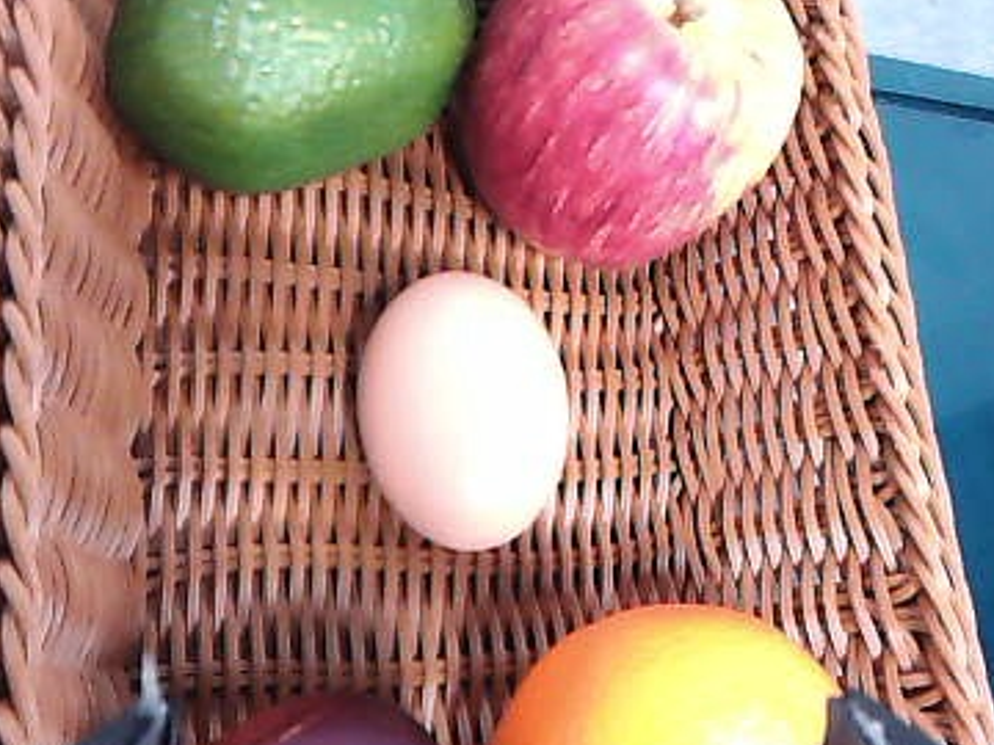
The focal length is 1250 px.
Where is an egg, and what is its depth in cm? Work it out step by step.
Position in the image: (465, 412)
Edges: (446, 274), (481, 551)
Size in the image = sqrt((481 - 446)**2 + (551 - 274)**2) = 279 px
True size ~ 5.9 cm
Depth = focal length * true size / size in the image = 1250 * 5.9 / 279 = 26.4 cm
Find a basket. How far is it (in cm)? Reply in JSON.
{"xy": [51, 324], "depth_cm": 21.0}
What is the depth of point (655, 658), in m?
0.23
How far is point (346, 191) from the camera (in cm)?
29.8
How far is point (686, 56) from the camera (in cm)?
25.6
